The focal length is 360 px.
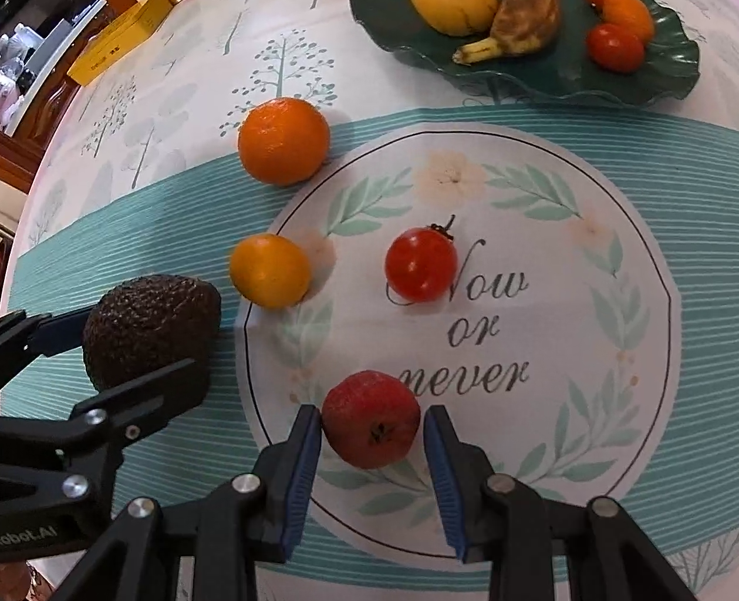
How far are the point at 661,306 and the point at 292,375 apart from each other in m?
0.17

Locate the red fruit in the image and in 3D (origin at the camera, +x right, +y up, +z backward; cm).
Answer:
(371, 419), at (0.1, -3.7, -10.7)

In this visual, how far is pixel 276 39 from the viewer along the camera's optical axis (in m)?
0.23

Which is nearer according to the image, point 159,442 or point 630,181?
point 630,181

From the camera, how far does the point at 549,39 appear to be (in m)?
0.14

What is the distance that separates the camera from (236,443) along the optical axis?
5.95 inches

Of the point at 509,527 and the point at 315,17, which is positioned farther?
the point at 315,17

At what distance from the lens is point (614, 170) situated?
0.451 feet

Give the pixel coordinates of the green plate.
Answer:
[664,76]

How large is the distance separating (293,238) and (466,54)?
0.14 m

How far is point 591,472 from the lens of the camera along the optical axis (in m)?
0.11

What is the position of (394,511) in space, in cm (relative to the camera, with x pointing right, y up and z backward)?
(1.0, -8.5, -12.7)

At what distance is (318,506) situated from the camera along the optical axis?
0.441 feet

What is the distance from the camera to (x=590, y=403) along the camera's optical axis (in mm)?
118

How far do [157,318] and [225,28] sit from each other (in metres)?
0.32

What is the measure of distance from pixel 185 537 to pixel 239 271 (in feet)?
0.35

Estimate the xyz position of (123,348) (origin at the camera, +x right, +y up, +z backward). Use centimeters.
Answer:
(-9.6, -1.7, -11.5)

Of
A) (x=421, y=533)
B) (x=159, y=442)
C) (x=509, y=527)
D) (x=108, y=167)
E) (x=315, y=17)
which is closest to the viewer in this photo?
(x=509, y=527)

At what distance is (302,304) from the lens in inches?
6.27
